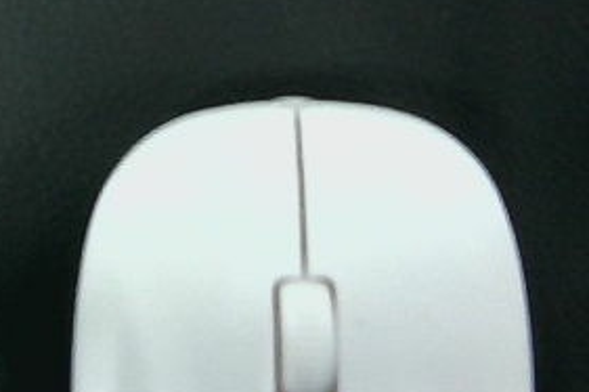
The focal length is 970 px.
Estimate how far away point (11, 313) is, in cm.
14.2
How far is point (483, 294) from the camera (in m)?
0.122
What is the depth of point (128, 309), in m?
0.122
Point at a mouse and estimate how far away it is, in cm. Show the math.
Location: (300, 353)
Edges: (74, 328), (529, 328)
Apparent size = 529 − 74 = 455 px
Actual size ≈ 5.7 cm
Depth = focal length × actual size / apparent size = 970 × 5.7 / 455 = 12.2 cm
